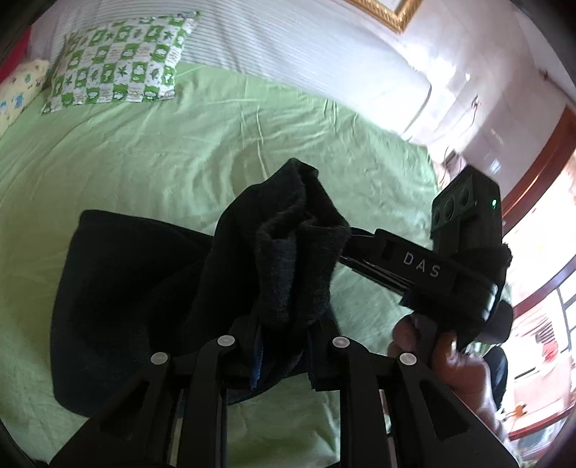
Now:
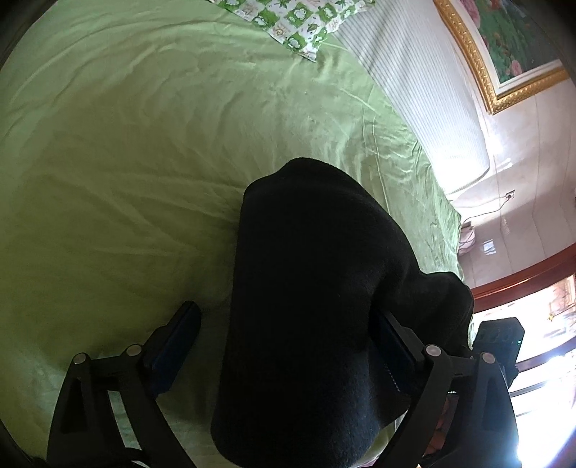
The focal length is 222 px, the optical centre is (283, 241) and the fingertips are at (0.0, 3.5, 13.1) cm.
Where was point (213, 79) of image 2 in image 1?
[75, 177]
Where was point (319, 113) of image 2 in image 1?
[171, 143]
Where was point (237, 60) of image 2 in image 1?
[94, 147]
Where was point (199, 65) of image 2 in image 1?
[67, 171]
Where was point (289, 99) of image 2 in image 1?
[136, 151]
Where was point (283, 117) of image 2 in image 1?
[126, 171]
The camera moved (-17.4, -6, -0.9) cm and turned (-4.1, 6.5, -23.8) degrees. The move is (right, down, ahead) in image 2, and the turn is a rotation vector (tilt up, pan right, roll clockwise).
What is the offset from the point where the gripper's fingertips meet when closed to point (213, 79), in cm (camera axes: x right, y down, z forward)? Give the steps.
In image 1: (75, 177)
Lens distortion: too large to triangulate
Depth by eye ~ 15.8 cm
Right of the camera ~ -6.5 cm
Down from the camera ~ -15.0 cm
Offset = (right, down, depth) - fingertips = (-6.5, -15.0, 15.8) - (0.0, 3.5, 13.1) = (-6.5, -18.5, 2.7) cm
Would closing now pinch that exact spot? no
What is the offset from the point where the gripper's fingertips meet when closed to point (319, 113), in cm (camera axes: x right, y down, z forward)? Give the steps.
In image 1: (171, 143)
Lens distortion: too large to triangulate
Depth by eye ~ 27.0 cm
Right of the camera ~ 5.0 cm
Down from the camera ~ -17.9 cm
Offset = (right, down, depth) - fingertips = (5.0, -17.9, 27.0) - (0.0, 3.5, 13.1) = (5.0, -21.4, 13.9) cm
Would closing now pinch that exact spot? no
